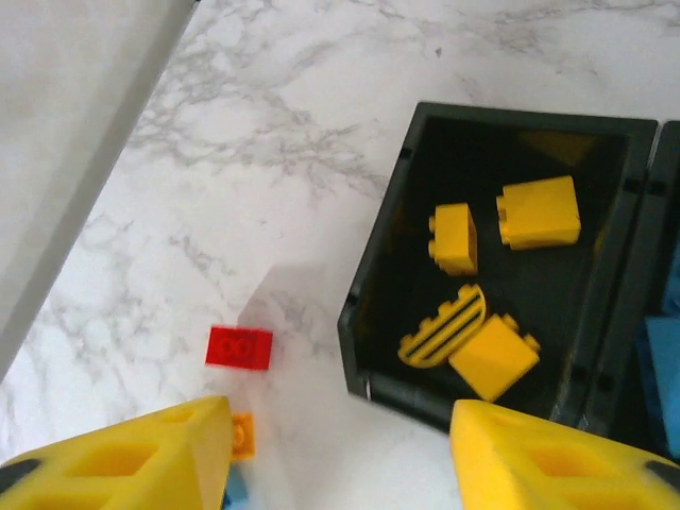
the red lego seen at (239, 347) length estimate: 2 inches
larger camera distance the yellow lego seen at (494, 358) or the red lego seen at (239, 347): the red lego
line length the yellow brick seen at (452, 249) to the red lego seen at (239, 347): 7 inches
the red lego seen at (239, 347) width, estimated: 1 inch
